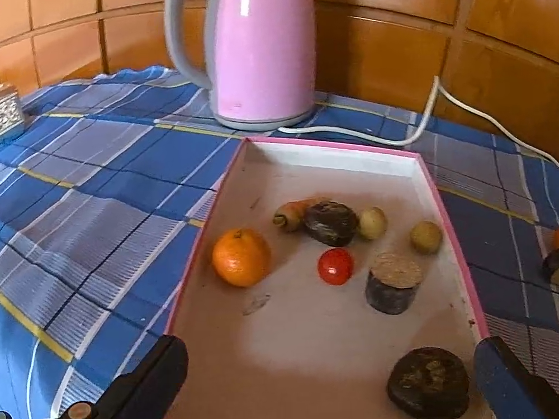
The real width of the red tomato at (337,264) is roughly 0.024 m.
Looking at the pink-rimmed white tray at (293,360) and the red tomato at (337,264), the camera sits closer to the pink-rimmed white tray.
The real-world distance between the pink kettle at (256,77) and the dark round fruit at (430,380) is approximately 0.355 m.
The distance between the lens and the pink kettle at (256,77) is 0.363 m.
